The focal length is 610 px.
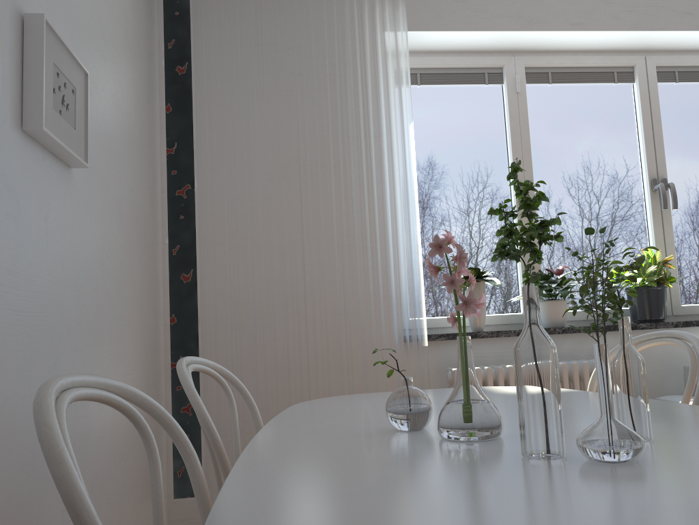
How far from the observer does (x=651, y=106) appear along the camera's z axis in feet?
11.0

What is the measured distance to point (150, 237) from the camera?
2.57 m

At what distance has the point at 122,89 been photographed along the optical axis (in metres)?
2.22

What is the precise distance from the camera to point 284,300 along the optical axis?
2772 mm

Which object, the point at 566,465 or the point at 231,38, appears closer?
the point at 566,465

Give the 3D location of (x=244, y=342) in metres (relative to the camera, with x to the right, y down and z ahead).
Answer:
(-0.47, 0.31, 2.71)

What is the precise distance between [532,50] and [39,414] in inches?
129

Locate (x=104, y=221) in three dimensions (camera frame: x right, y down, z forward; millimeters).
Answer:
(-781, -163, 1932)

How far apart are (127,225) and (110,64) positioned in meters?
0.55

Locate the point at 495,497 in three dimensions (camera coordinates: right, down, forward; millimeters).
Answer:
(155, 237, 640)

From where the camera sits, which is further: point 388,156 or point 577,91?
point 577,91

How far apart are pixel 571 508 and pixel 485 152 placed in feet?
9.42

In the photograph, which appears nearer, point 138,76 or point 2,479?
point 2,479

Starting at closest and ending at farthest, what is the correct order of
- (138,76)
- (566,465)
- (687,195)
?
(566,465)
(138,76)
(687,195)

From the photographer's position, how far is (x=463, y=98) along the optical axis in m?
3.29

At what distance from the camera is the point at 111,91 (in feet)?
6.79

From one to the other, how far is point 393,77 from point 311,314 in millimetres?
1199

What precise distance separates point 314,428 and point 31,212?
0.81 meters

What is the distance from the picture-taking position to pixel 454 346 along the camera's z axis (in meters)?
2.88

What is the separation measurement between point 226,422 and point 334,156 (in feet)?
4.27

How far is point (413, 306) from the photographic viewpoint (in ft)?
9.22

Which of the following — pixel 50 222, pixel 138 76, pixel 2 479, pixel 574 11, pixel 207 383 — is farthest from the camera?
pixel 574 11

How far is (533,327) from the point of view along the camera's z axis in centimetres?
83
